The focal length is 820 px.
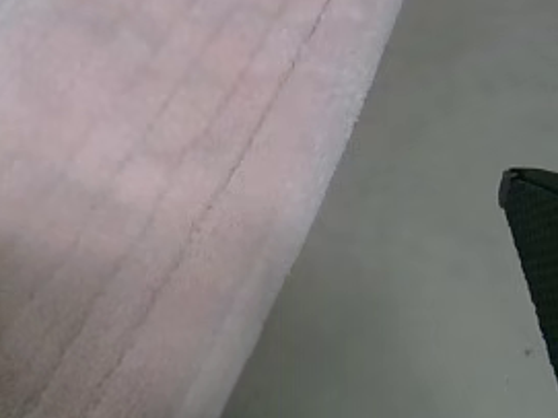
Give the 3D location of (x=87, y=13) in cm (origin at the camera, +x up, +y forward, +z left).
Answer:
(5.1, 20.4, 5.0)

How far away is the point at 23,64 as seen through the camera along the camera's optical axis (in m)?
0.192

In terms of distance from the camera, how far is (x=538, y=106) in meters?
0.216

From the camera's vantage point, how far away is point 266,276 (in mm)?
175

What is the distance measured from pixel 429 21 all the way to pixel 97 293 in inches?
4.91

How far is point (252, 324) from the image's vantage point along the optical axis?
0.170m

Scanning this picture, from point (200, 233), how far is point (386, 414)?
0.051m

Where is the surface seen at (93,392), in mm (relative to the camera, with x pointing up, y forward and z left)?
(-34, 152, 35)

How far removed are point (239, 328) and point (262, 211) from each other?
0.028m

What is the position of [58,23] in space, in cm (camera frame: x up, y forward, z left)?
(4.8, 20.0, 5.6)

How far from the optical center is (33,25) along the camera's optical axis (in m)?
0.199

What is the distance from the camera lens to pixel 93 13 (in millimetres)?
205

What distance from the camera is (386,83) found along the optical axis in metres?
0.216

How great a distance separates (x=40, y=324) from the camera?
157 mm

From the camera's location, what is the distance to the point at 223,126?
0.193 m

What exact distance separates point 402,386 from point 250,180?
5.4 centimetres

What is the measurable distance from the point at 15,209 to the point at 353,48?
97 mm

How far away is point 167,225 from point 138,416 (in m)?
0.042
